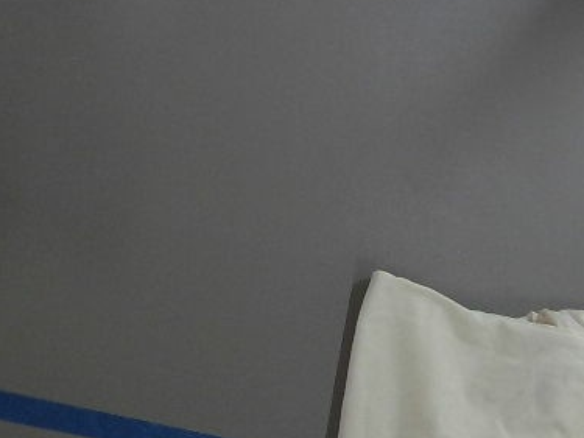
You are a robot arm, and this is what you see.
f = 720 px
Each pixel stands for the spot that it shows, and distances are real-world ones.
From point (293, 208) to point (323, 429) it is 101 millimetres.
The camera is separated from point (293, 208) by 350 millimetres.
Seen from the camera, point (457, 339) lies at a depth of 350 millimetres.
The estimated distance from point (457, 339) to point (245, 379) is 104 millimetres.
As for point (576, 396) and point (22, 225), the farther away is point (576, 396).
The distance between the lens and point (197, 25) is 363 millimetres.
